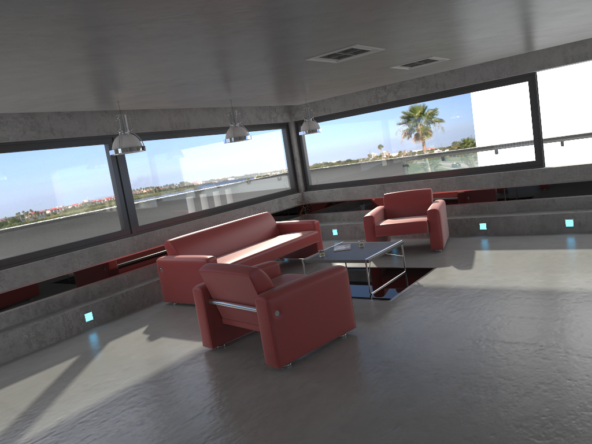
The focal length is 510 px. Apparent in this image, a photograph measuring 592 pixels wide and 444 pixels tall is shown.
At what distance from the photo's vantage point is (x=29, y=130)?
6.37 metres

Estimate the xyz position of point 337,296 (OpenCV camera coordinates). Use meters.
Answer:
(0.38, 0.70, 4.76)

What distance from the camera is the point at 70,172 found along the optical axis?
6.93 meters

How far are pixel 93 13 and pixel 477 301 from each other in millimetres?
4381

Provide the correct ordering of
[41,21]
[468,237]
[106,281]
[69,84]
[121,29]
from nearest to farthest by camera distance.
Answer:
[41,21]
[121,29]
[69,84]
[106,281]
[468,237]

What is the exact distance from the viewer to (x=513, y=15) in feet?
14.2

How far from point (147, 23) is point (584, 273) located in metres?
5.16

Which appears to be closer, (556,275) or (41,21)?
(41,21)

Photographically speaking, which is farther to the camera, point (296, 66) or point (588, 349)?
point (296, 66)

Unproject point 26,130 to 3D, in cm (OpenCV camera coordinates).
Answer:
(-334, -113, 635)

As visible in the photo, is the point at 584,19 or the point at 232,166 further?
the point at 232,166

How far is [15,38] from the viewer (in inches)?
111

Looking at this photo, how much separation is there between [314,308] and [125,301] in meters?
3.49

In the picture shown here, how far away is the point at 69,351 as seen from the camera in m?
5.75

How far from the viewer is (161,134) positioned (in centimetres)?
812

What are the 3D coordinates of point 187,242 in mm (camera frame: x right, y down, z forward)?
(-1545, 291, 7270)

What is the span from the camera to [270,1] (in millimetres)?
2881

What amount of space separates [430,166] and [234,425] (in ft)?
22.5

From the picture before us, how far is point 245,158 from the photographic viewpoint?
975cm

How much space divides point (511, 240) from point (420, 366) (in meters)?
4.48

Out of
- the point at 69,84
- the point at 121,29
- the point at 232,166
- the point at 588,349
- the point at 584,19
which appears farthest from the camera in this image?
the point at 232,166

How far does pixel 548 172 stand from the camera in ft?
26.3

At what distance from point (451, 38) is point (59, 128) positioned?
494 centimetres
